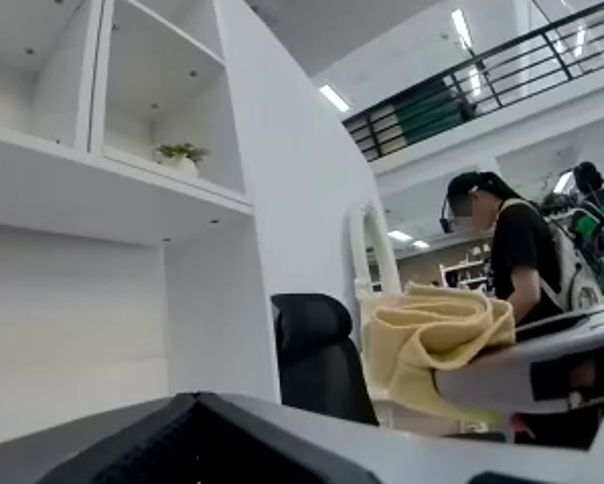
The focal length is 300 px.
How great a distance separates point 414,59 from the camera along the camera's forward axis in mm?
4444

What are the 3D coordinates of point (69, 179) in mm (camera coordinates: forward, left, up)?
(256, 241, 70)

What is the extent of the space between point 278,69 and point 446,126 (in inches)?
127.14

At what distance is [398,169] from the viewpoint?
164.08 inches

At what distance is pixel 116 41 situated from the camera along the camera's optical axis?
399 millimetres

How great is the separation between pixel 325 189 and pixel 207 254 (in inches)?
39.13

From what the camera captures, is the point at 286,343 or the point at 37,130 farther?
the point at 286,343

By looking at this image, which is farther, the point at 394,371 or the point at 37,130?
the point at 37,130

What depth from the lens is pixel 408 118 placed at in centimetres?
421.6

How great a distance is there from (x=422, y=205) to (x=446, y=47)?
2.401 m

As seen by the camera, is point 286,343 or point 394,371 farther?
point 286,343

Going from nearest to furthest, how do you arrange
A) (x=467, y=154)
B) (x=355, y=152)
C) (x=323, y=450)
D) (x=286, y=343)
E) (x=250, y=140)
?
1. (x=323, y=450)
2. (x=286, y=343)
3. (x=250, y=140)
4. (x=355, y=152)
5. (x=467, y=154)

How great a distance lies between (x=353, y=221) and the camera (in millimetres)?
1489

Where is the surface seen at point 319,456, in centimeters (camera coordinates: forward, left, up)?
(6.9, -0.7, -5.2)

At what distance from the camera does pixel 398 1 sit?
3916 mm

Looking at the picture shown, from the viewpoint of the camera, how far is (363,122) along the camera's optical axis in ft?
15.060

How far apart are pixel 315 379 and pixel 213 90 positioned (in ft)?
2.514

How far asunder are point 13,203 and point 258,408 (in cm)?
39.3

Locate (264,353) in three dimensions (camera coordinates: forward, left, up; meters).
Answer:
(0.457, 0.051, -0.171)

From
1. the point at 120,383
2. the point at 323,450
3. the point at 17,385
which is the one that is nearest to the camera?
the point at 323,450

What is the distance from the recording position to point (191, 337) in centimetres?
52.3

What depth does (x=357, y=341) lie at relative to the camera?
1278 mm

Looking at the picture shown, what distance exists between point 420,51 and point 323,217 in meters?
4.520
